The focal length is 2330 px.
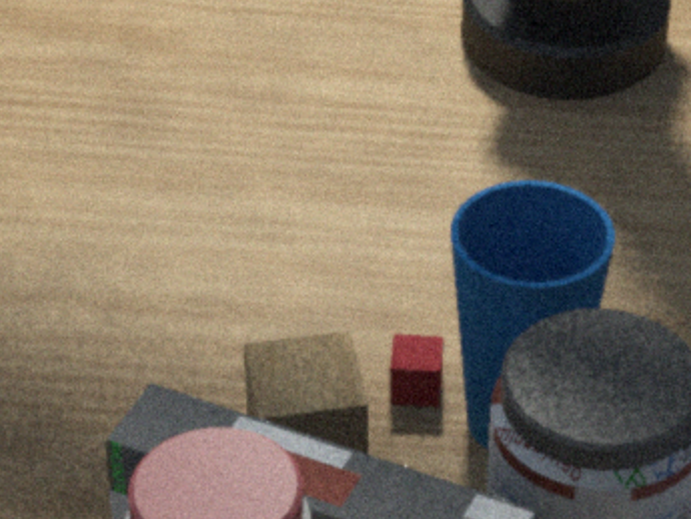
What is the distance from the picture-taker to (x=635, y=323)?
957 millimetres

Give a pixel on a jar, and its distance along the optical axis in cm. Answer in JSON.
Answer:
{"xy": [601, 457], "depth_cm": 90.8}

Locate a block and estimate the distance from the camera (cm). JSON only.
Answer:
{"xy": [309, 387], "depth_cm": 101.3}

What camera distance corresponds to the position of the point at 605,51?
122.5 cm

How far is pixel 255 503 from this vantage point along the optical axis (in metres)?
0.824

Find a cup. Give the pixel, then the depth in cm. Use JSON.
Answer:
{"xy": [525, 249], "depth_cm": 103.5}

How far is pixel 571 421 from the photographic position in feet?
3.002

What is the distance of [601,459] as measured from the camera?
90.9cm

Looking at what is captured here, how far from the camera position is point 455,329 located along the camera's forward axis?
43.71 inches
